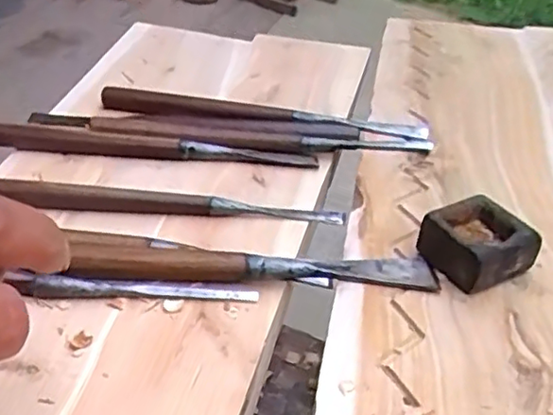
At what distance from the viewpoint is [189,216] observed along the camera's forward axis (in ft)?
1.33

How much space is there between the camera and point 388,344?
322 mm

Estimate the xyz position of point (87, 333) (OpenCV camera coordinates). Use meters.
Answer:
(-0.098, 0.065, 0.319)

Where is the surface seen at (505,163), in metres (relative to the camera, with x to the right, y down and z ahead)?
(0.161, -0.032, 0.457)

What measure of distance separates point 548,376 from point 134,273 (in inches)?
8.50

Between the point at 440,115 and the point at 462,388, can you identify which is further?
the point at 440,115

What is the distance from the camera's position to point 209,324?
335 millimetres

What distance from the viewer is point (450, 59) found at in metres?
0.61

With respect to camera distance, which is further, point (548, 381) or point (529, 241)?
point (529, 241)

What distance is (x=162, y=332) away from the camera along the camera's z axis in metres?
0.33

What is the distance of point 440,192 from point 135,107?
9.80 inches

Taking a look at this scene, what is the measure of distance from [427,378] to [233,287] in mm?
111

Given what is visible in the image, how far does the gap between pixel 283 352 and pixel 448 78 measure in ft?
1.05

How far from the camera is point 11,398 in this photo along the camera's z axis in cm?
28.5

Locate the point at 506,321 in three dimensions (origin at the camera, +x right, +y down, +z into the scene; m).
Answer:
(0.119, 0.060, 0.339)

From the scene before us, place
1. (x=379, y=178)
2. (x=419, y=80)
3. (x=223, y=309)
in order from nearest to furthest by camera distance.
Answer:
1. (x=223, y=309)
2. (x=379, y=178)
3. (x=419, y=80)

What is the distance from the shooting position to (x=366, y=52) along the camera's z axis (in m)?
0.65

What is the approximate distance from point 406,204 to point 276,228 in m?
0.09

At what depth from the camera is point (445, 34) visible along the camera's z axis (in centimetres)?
65.1

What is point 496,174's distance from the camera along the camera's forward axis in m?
0.44

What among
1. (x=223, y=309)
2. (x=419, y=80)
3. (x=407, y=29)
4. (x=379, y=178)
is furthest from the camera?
(x=407, y=29)

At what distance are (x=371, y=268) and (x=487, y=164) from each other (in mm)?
148

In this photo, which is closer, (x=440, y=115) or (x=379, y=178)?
(x=379, y=178)
